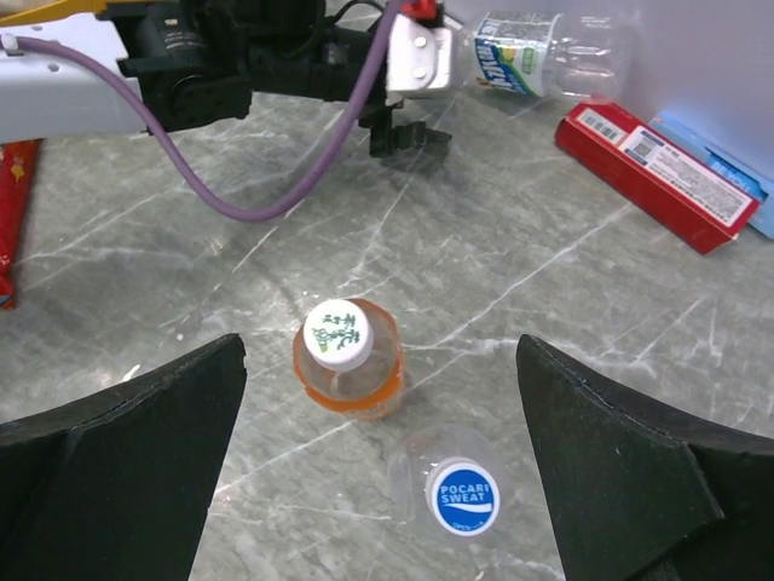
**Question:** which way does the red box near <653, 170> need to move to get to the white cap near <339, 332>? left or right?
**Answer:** left

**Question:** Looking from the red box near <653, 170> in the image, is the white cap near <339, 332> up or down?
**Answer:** down

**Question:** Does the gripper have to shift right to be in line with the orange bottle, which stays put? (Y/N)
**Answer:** N

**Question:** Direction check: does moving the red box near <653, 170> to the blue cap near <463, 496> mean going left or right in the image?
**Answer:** left

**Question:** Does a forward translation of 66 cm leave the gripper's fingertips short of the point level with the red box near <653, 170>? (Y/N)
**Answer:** N

